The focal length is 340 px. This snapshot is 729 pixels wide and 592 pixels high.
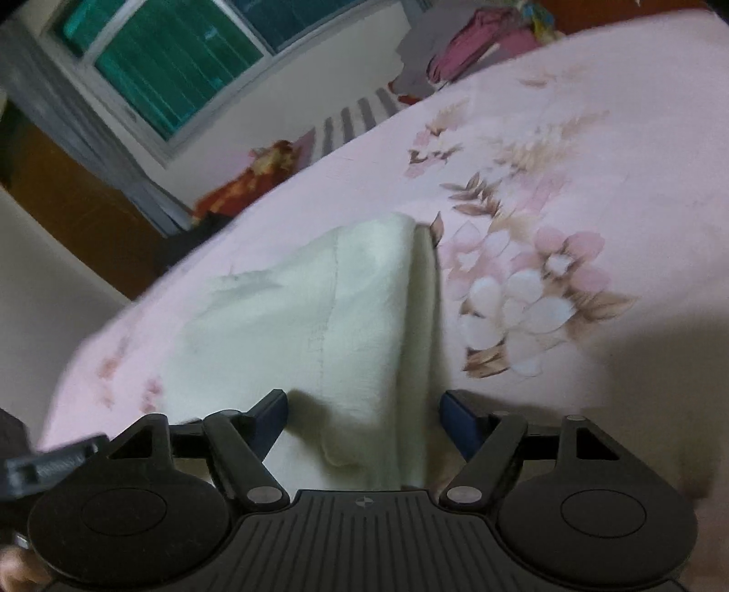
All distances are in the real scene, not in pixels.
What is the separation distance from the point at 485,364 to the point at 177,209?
2103mm

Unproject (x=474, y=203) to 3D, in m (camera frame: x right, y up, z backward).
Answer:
(0.074, 0.074, -0.207)

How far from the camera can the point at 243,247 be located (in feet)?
1.22

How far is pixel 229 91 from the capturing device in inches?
55.42

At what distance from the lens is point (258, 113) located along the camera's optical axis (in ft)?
4.93

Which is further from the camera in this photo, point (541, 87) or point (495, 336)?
point (541, 87)

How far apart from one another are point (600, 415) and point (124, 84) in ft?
7.41

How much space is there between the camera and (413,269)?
18.1 centimetres

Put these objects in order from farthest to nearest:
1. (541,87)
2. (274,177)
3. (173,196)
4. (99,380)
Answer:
(173,196) > (274,177) > (99,380) > (541,87)

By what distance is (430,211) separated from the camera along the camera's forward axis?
0.749 feet

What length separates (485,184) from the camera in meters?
0.21

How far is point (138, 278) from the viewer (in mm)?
2161

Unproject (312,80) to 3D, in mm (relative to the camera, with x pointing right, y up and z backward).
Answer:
(-252, 1183, -1402)

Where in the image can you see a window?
(173, 58)

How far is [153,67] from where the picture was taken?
1204 millimetres

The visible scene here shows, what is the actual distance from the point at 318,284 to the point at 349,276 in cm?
1.8

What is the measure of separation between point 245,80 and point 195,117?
0.35 m

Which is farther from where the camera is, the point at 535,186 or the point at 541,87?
the point at 541,87
